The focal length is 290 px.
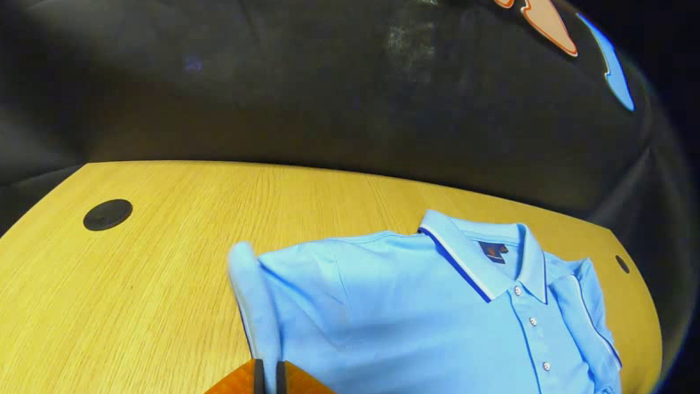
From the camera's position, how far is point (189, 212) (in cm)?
21.3

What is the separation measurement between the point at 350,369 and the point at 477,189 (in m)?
0.340

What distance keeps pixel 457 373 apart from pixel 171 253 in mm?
215

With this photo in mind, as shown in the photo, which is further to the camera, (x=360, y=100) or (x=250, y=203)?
(x=360, y=100)

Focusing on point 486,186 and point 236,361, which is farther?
point 486,186

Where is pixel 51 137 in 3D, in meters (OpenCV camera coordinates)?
(-0.358, -0.120, 0.205)

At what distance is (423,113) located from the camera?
0.307 m

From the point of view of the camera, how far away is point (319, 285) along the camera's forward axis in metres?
0.176

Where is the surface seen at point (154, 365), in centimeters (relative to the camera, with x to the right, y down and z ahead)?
(-9.3, 9.3, 9.1)

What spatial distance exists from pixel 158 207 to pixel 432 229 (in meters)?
0.251

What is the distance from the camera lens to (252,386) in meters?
0.088

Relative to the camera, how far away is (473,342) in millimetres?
161

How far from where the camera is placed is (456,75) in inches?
11.08

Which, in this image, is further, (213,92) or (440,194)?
(440,194)

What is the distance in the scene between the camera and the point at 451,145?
1.109 feet

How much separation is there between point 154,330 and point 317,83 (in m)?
0.277

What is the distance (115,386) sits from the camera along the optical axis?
0.070 metres
